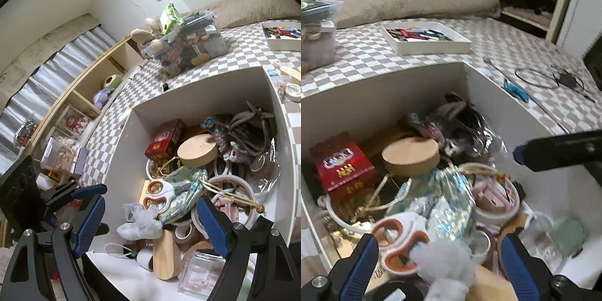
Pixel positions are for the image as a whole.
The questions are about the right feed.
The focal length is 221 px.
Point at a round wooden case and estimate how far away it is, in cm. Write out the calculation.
Pixel: (409, 155)
Edges: (383, 159), (439, 154)
Apparent size = sqrt((439 - 383)^2 + (159 - 154)^2) = 56 px
Actual size ≈ 6.4 cm
Distance from the camera = focal length * actual size / apparent size = 221 * 6.4 / 56 = 25.3 cm
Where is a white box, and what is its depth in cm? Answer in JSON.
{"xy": [376, 92], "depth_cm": 25.0}
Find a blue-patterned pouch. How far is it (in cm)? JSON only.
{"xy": [444, 200], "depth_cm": 24.6}
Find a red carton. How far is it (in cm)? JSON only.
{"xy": [343, 164], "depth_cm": 22.4}
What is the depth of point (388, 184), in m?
0.24
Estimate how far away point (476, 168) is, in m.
0.29
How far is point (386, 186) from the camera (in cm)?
23.8
